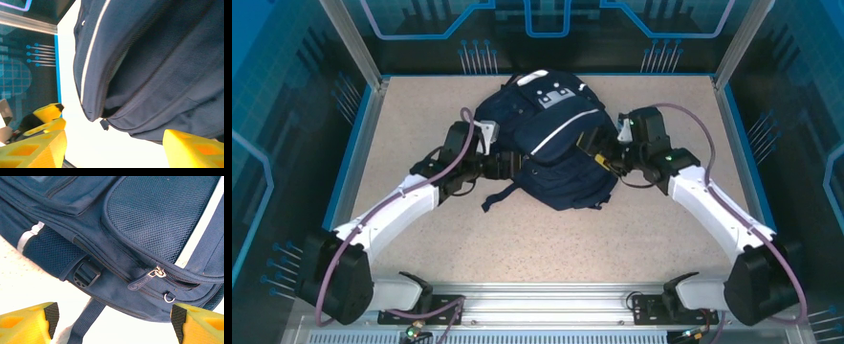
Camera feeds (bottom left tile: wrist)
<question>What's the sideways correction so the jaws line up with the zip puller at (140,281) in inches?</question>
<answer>right 1</answer>
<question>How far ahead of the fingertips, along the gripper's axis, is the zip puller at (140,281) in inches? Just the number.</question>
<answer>2</answer>
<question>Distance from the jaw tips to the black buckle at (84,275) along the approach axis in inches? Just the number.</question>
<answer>4</answer>
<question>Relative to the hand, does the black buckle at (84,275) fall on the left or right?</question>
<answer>left</answer>
